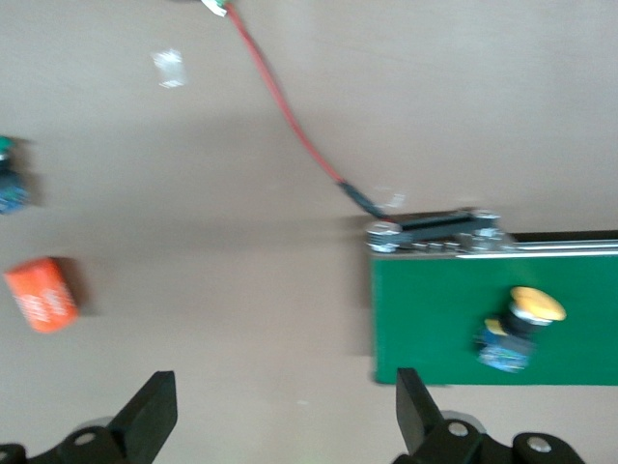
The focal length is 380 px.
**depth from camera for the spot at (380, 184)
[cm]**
38.6

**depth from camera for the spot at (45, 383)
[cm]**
54.7

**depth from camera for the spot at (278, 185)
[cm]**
39.7

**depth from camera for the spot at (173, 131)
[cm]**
38.5

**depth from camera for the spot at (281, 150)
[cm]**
38.2

